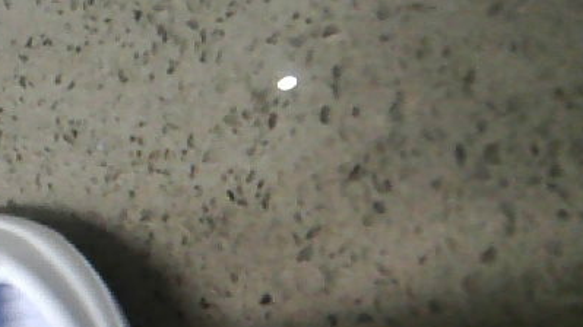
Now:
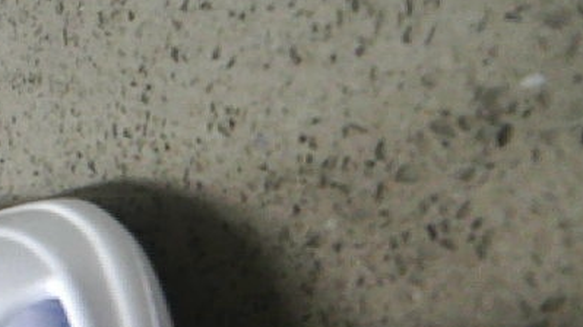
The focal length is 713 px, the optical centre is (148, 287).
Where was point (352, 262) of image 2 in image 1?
[177, 227]
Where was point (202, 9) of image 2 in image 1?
[44, 45]
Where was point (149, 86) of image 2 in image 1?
[1, 109]
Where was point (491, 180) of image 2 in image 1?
[267, 152]
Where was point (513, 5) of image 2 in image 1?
[271, 32]
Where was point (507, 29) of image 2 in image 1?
[268, 49]
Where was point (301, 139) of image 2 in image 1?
[131, 139]
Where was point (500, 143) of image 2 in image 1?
[271, 127]
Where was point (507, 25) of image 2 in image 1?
[268, 46]
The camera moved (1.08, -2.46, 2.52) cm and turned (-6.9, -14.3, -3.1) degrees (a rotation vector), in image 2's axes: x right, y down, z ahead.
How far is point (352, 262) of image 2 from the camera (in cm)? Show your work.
In image 1: (177, 227)
Lens distortion: small
With the camera's turn undone = (177, 227) rotated by (6.9, 14.3, 3.1) degrees = (369, 141)
Parallax in y = 141 - 262 = -121 px
Pixels from centre = 141 - 287 = -146 px
Depth = (focal length * move down - pixels from centre * move ahead) / parallax = (713 * (-2.46) - (-146) * 2.52) / (-121) = (-1753.98 - (-367.92)) / (-121) = -1386.06 / (-121) = 11.5 cm
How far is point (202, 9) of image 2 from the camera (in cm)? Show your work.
In image 1: (44, 45)
Lens distortion: small
With the camera's turn undone = (44, 45) rotated by (6.9, 14.3, 3.1) degrees = (239, -55)
Parallax in y = -55 - 9 = -64 px
Pixels from centre = -55 - 287 = -342 px
Depth = (focal length * move down - pixels from centre * move ahead) / parallax = (713 * (-2.46) - (-342) * 2.52) / (-64) = (-1753.98 - (-861.84)) / (-64) = -892.14 / (-64) = 13.9 cm
